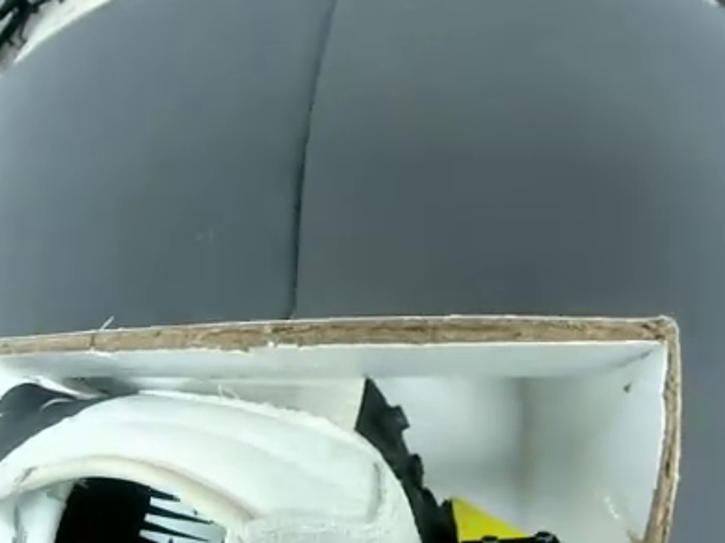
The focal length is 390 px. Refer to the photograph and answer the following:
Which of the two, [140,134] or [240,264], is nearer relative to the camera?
[240,264]

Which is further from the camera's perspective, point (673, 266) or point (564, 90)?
point (564, 90)

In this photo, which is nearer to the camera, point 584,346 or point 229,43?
point 584,346

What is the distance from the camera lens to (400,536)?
6.4 centimetres

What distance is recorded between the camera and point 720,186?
16.9cm

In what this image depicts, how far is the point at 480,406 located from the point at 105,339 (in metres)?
0.145

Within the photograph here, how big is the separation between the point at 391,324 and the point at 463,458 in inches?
4.54

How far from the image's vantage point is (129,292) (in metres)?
0.193

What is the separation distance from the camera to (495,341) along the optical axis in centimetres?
6.8

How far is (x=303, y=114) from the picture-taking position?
0.664 ft

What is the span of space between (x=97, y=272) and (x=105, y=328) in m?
0.035

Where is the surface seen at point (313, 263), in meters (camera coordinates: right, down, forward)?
(-0.023, -0.004, 0.182)

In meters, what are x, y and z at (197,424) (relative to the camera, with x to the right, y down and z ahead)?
(-0.037, 0.031, 0.076)

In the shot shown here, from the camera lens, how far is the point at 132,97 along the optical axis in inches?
9.01

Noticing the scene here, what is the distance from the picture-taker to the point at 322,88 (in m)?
0.205

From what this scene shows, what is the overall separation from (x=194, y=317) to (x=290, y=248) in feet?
0.195

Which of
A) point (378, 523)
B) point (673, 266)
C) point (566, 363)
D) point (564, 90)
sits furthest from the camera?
point (564, 90)

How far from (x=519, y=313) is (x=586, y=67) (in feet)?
0.549

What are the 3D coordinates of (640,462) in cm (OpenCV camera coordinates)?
(6.3, 4.1, 6.5)

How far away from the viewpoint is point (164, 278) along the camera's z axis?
0.629 ft

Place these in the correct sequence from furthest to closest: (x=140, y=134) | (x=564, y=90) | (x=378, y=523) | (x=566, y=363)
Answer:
(x=140, y=134) → (x=564, y=90) → (x=566, y=363) → (x=378, y=523)

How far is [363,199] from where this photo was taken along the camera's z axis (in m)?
0.186

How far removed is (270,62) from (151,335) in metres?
0.199
